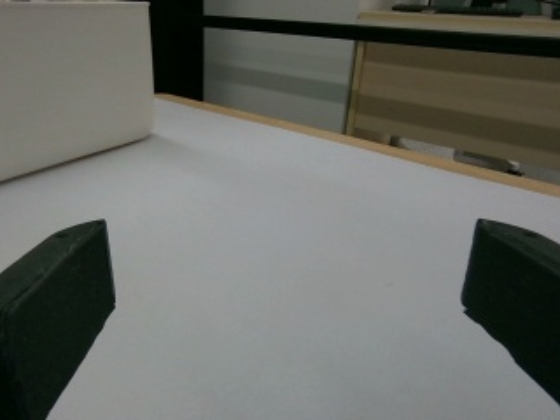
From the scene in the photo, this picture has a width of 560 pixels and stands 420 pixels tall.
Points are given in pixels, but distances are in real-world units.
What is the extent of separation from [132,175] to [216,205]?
103 millimetres

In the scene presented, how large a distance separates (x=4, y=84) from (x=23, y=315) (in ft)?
1.07

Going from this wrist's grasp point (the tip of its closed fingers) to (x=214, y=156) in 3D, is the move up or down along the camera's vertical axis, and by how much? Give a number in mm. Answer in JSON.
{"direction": "up", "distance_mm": 67}

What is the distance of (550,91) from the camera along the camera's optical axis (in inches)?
46.97

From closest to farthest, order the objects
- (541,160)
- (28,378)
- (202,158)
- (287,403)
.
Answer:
(28,378)
(287,403)
(202,158)
(541,160)

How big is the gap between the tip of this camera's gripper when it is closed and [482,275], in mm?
51

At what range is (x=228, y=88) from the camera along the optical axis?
1833 millimetres

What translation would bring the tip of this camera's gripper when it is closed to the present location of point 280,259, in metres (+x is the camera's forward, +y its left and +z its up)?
(0.145, 0.001, -0.025)

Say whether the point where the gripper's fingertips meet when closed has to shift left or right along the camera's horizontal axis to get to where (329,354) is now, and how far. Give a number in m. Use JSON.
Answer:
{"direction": "right", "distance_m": 0.023}

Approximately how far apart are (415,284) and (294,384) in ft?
0.36

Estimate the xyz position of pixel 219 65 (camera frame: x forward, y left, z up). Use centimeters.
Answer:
(180.4, 29.2, 69.2)

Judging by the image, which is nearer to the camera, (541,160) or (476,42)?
(476,42)

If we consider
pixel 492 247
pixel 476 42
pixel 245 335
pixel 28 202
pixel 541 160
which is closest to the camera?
pixel 492 247

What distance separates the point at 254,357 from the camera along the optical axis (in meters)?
0.19

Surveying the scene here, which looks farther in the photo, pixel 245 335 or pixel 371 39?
pixel 371 39

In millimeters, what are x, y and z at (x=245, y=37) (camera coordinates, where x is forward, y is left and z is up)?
(1667, 153, 761)

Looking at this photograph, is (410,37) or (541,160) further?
(541,160)

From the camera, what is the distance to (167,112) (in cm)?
55.8

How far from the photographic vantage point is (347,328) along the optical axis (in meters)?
0.21

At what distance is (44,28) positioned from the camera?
307mm

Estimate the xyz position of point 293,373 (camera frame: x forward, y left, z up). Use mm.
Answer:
(179, -6, -77)

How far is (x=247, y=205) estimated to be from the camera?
0.32 m

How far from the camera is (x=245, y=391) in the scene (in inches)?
6.67

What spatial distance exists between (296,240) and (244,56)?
1.61m

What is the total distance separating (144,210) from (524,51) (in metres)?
0.99

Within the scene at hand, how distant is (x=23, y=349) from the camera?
0.192 feet

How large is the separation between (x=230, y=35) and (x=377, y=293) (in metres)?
1.72
